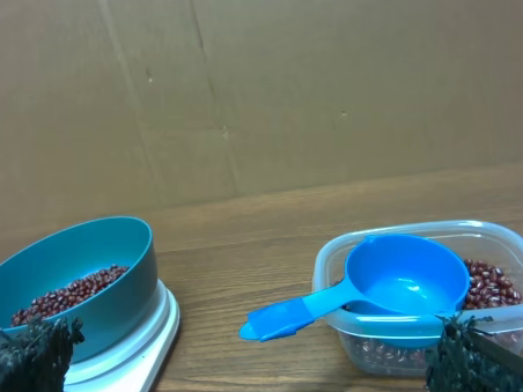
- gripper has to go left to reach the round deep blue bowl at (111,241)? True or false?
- true
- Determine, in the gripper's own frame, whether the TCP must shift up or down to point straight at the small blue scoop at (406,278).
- down
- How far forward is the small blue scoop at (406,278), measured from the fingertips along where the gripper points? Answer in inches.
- ~7.6 inches
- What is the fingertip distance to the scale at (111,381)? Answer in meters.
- ~0.272 meters
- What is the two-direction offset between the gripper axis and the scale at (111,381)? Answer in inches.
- 4.8 inches to the left / 7.5 inches down
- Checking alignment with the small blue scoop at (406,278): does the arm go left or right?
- right
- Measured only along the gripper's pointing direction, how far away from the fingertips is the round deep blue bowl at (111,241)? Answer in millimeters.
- ~293 millimeters
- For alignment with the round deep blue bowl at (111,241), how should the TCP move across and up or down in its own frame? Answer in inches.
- 6.4 inches to the left / 5.5 inches down
